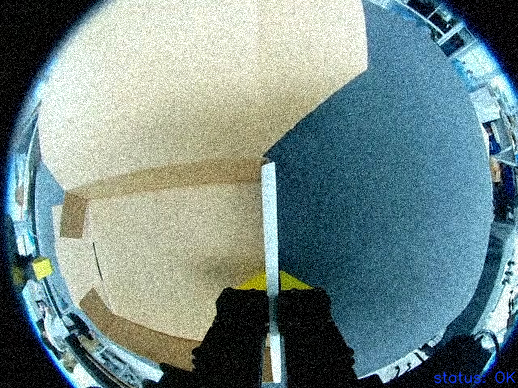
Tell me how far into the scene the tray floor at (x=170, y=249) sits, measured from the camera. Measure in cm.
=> 9.8 cm.
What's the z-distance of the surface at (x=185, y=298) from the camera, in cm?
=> Around 10.0 cm.
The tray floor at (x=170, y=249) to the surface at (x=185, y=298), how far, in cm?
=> Close to 3.7 cm.
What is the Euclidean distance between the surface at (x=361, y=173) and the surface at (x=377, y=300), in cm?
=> 10.7 cm or so.
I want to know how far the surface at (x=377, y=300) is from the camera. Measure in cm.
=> About 10.8 cm.
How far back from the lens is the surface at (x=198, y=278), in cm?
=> Depth: 9.9 cm.
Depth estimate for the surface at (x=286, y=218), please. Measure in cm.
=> Somewhere near 10.5 cm.
